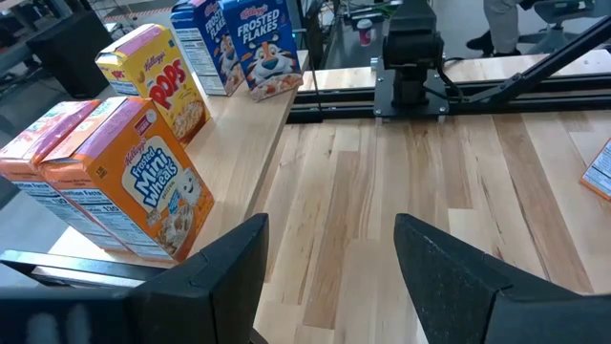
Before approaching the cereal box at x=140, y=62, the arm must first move 7 inches left and 2 inches up.
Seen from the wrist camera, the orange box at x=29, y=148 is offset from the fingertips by 8 inches left.
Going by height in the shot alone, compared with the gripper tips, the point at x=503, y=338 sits lower.
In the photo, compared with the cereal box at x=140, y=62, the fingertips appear lower.
